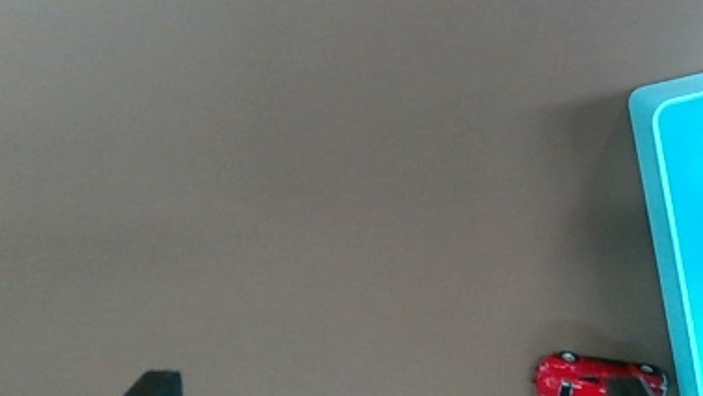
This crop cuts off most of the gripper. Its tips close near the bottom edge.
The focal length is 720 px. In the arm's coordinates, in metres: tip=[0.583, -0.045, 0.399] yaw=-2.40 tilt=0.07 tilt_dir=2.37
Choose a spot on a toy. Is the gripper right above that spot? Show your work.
Toy: pixel (570, 382)
Spot straight below the gripper: (427, 111)
Gap right in the image ≈ 0.109 m
Gap up in the image ≈ -0.213 m
Image right, in the arm's axes = (cos(yaw), sin(yaw)) = (cos(-2.40), sin(-2.40)) = (-0.737, -0.675)
Image up, in the arm's axes = (-sin(yaw), cos(yaw)) = (0.675, -0.737)
Move = gap right × image right + gap up × image up = 0.109 × (-0.737, -0.675) + (-0.213) × (0.675, -0.737) = (-0.224, 0.083) m
Goal = tip + move = (0.583, -0.045) + (-0.224, 0.083) = (0.359, 0.038) m
Length of the move = √((-0.224)² + 0.083²) = 0.239 m
Lined up (within 0.02 m)? 0.239 ≥ 0.02, so no
